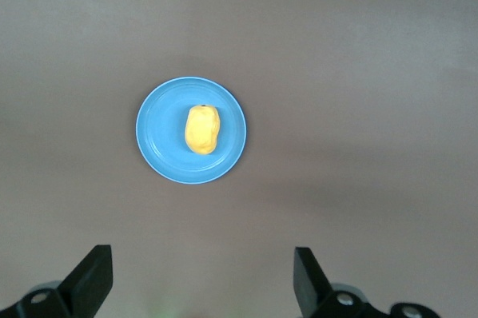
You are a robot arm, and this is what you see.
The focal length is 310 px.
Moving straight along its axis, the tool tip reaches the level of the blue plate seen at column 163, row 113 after 0.419 m.
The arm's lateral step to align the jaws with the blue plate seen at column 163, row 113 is 0.102 m to the left.
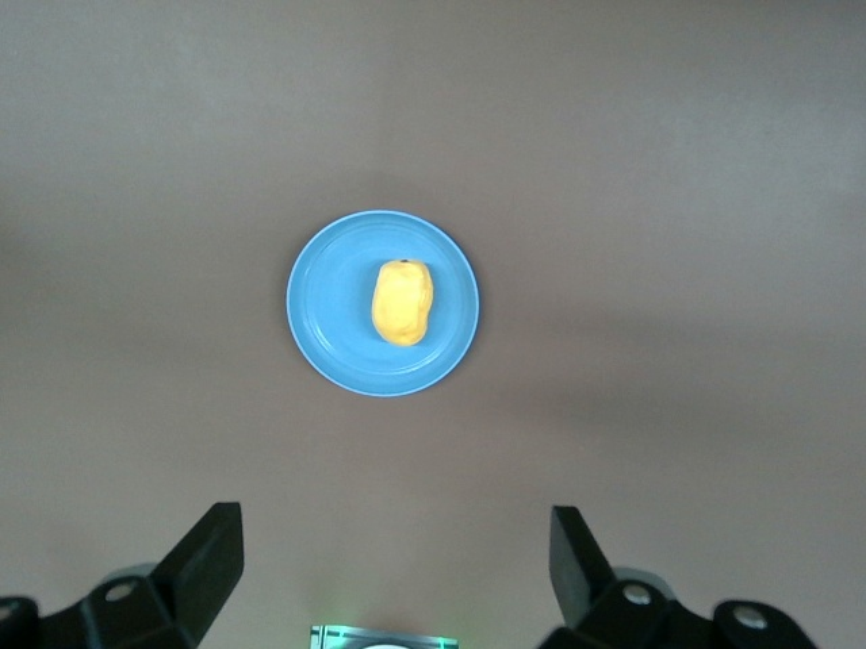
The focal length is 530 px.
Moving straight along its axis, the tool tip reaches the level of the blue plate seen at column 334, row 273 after 0.404 m.
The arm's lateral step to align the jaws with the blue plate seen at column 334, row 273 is 0.093 m to the left.
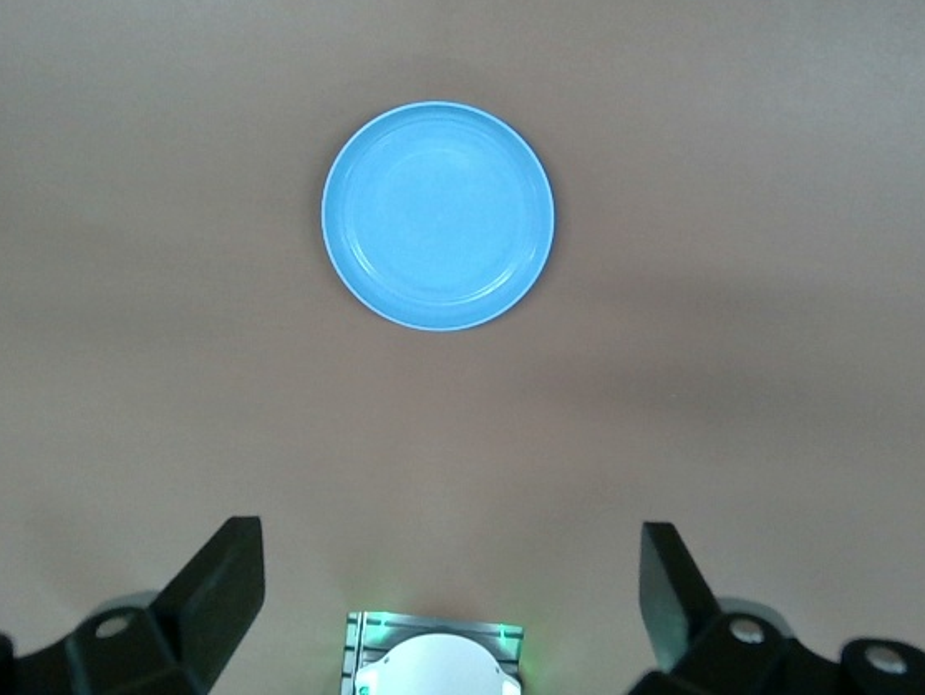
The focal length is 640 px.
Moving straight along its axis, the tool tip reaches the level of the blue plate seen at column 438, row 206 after 0.420 m.
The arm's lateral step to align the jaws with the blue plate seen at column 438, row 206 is 0.040 m to the left.
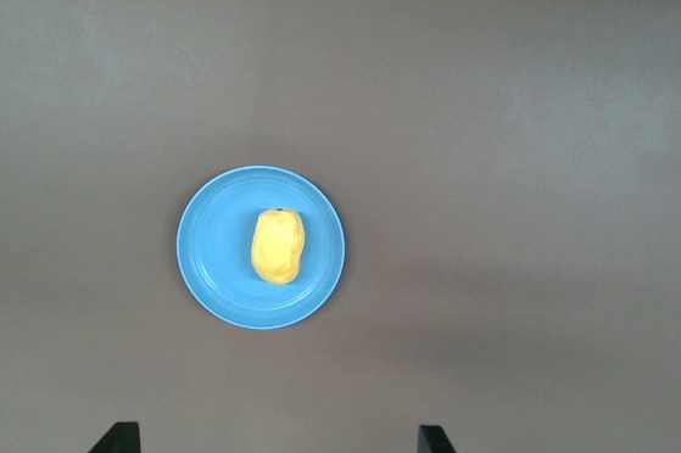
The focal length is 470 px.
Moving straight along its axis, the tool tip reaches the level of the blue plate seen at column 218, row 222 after 0.419 m.
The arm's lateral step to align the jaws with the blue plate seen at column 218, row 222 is 0.102 m to the left.
